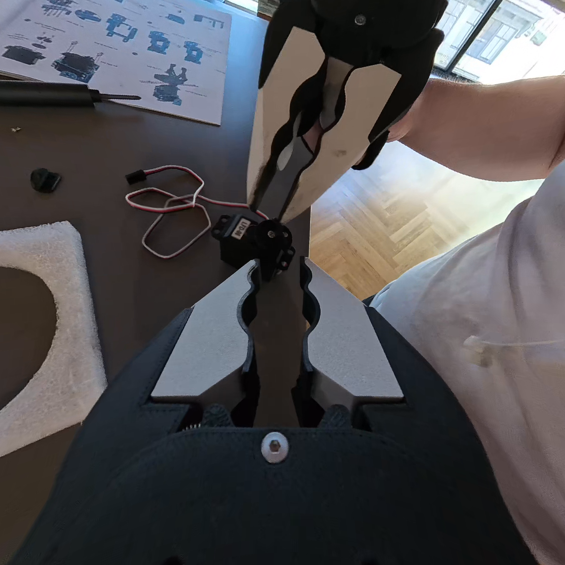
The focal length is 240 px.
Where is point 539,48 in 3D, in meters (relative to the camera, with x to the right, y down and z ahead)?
(2.744, -2.496, 2.527)

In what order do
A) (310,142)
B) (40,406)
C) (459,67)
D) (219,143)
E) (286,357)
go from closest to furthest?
(40,406) → (286,357) → (310,142) → (219,143) → (459,67)

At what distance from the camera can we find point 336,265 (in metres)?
1.563

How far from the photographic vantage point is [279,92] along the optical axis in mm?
129

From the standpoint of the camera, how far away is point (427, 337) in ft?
0.638

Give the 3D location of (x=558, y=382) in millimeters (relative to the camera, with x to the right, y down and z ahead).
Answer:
(147, 53, 126)

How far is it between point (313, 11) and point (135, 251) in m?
0.180

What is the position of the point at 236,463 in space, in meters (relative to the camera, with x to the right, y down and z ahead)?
(-0.009, 0.037, 0.048)

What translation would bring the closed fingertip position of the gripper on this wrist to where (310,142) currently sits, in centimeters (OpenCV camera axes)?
(2.3, -9.9, 4.0)

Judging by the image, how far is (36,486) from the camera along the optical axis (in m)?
0.107

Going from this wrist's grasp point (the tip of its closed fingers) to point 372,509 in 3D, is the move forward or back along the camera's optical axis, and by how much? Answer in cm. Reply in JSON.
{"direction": "back", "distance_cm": 11.1}

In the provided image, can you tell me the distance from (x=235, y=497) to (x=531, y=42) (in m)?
4.442

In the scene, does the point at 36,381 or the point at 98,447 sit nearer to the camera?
the point at 98,447

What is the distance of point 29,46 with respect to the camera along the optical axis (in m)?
0.226

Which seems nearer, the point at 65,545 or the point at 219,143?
the point at 65,545

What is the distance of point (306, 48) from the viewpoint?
130 mm

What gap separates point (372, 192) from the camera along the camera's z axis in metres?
2.013

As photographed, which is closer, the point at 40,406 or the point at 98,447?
the point at 98,447

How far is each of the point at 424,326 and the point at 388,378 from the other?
0.522 feet

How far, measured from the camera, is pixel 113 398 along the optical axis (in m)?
0.064

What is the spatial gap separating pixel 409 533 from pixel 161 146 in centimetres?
27.7

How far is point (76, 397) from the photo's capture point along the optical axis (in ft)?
0.376

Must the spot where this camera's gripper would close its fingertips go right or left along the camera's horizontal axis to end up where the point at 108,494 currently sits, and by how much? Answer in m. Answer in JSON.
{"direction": "left", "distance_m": 0.032}

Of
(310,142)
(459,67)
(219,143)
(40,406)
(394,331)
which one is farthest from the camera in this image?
(459,67)

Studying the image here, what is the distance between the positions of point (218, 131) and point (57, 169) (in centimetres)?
14.2

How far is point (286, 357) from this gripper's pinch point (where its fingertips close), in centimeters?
6.7

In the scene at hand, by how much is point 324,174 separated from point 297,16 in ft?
0.296
